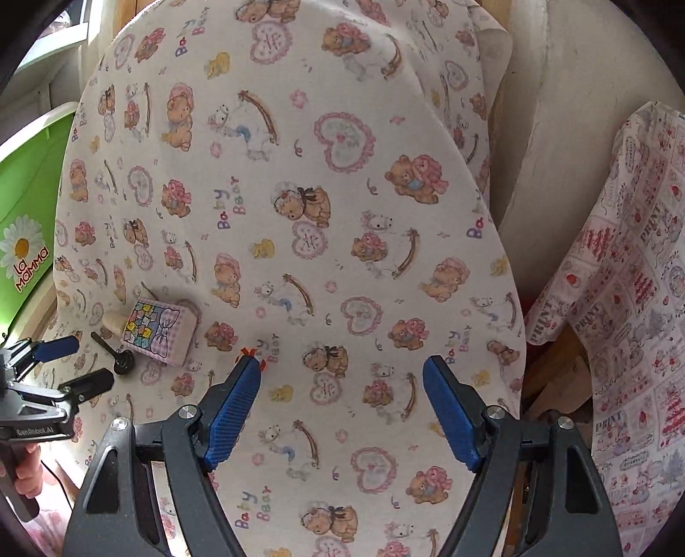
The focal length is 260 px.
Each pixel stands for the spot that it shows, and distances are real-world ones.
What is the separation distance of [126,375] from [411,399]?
26.8cm

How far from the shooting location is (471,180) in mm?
123

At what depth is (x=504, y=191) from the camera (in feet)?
0.910

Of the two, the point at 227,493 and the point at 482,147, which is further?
the point at 482,147

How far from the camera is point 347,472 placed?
15.0cm

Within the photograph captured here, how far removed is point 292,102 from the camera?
0.114 meters

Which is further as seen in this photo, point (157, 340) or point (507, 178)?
point (507, 178)

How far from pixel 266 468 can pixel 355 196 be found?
192 millimetres

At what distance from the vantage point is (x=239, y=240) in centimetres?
17.8

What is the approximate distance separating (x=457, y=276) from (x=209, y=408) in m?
0.164

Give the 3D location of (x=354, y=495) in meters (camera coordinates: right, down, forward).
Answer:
(0.008, 0.140, 0.138)

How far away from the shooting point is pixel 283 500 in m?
0.133

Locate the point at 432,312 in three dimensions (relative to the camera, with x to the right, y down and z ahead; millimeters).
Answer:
(72, 20, 203)

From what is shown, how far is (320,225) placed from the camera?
16.7 cm

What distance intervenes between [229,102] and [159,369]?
8.97 inches

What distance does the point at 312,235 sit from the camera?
0.566 feet

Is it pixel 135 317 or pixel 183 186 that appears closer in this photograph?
pixel 183 186
